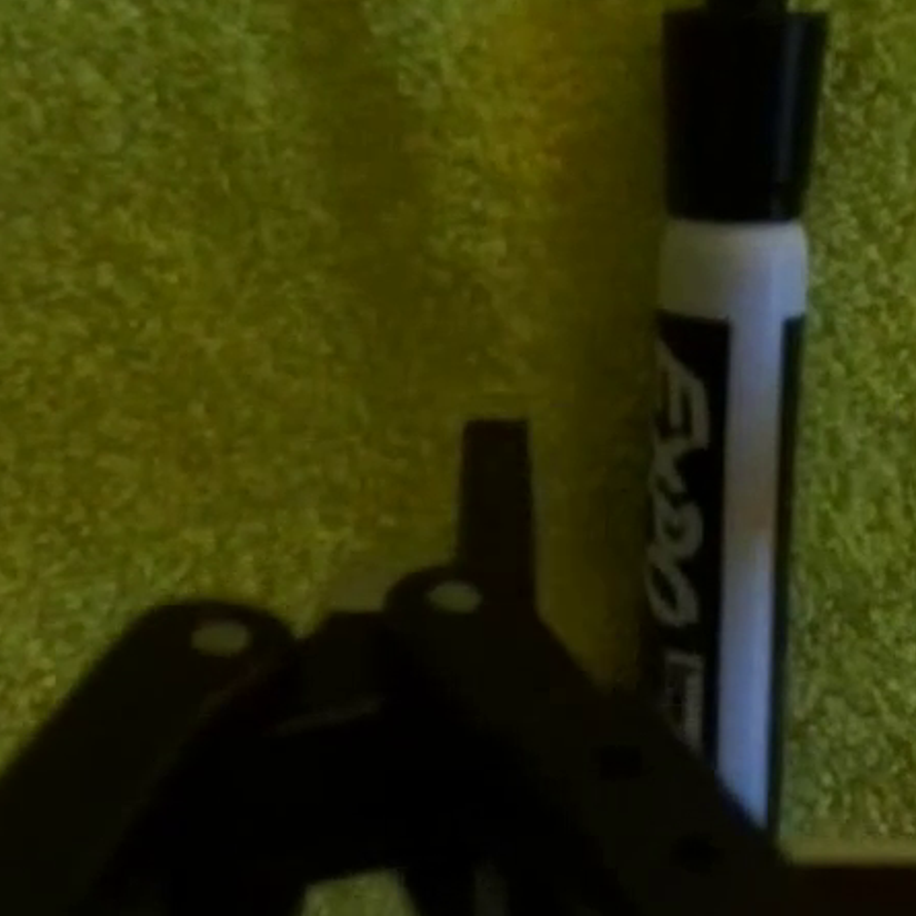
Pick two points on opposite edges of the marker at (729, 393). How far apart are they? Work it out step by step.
Physical span ≈ 1.6 cm
Opposite edges: (658, 391), (798, 396)
Span in pixels = √((798 - 658)² + (396 - 391)²) = 140 px
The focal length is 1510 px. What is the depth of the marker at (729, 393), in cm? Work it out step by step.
Depth = focal length · physical span / span in pixels = 1510 · 1.6 / 140 = 17.3 cm
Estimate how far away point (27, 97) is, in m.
0.179
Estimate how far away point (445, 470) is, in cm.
18.6
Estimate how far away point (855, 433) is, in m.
0.185
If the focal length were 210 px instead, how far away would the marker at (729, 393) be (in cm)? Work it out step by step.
Depth = focal length · physical span / span in pixels = 210 · 1.6 / 140 = 2.4 cm
